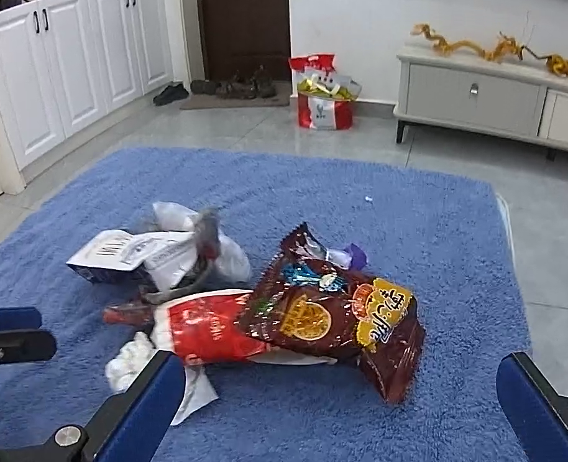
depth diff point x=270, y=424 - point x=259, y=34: -7.4 ft
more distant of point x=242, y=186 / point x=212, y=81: Point x=212, y=81
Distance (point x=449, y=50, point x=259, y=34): 4.9 ft
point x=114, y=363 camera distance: 0.7 ft
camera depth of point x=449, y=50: 4.6 ft
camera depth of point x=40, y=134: 5.7 ft
